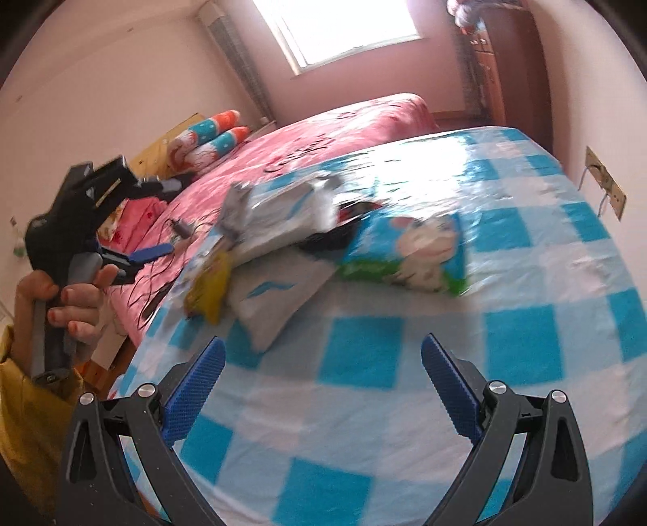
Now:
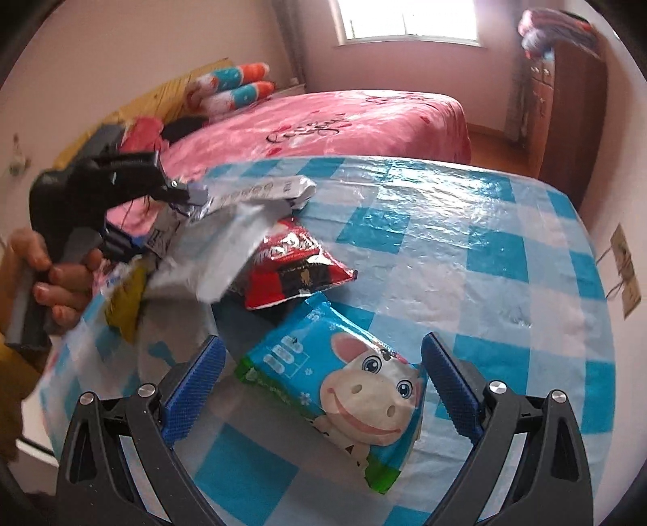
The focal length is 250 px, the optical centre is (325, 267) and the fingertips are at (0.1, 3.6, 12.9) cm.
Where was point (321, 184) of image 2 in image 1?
[340, 173]
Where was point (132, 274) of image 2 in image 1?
[213, 257]
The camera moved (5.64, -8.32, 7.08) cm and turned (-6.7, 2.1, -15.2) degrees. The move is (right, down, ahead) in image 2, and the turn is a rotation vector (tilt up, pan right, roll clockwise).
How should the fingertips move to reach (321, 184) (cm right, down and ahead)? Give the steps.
Same point in image 1: (340, 173)
Lens distortion: small
Corrected for the turn = (340, 173) rotated by (6.7, -2.1, 15.2) degrees = (361, 145)
Shift in x = 361 - 321 = 40 px
Pixels from centre = 361 - 325 = 36 px
Depth = (focal length * move right - pixels from centre * move ahead) / shift = (250 * 5.64 - 36 * 7.08) / 40 = (1410 - 254.88) / 40 = 1155.12 / 40 = 28.9 cm
Right of the camera ~ -0.5 cm
Down from the camera ~ -10.1 cm
From the fingertips = (right, down, depth) - fingertips = (-0.5, -10.1, 28.9) - (0.1, 3.6, 12.9) = (-0.6, -13.7, 16.0) cm
Between the fingers? no
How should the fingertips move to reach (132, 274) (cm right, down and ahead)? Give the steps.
Same point in image 1: (213, 257)
Lens distortion: too large to triangulate
Estimated depth ~ 18.1 cm
Right of the camera ~ -18.1 cm
Down from the camera ~ 0.7 cm
From the fingertips = (right, down, depth) - fingertips = (-18.1, 0.7, 18.1) - (0.1, 3.6, 12.9) = (-18.2, -2.9, 5.2) cm
Between the fingers? no
